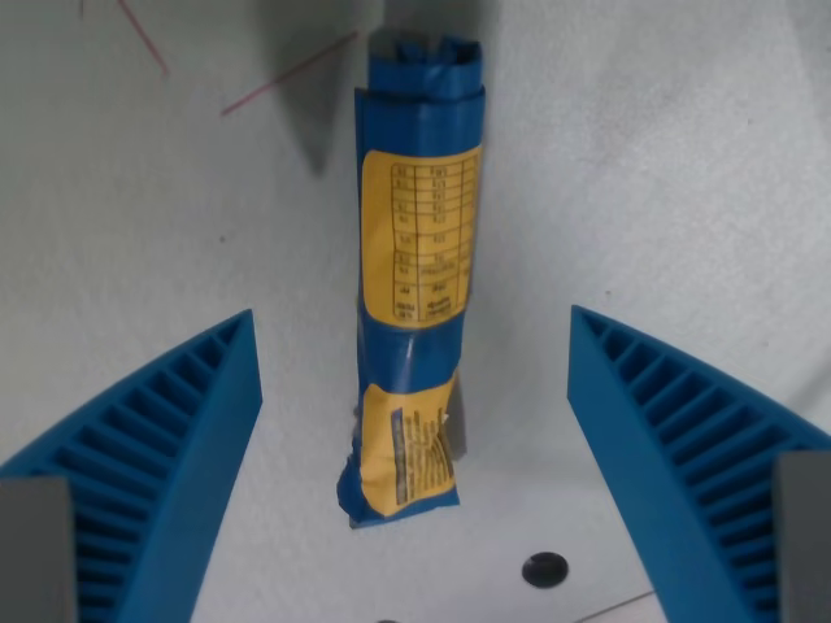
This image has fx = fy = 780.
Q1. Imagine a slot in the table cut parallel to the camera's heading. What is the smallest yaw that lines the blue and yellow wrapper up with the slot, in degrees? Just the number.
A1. 4

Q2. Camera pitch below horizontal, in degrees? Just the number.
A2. 64

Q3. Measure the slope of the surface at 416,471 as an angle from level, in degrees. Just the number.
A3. 17

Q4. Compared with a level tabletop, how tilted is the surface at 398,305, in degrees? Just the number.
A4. 21

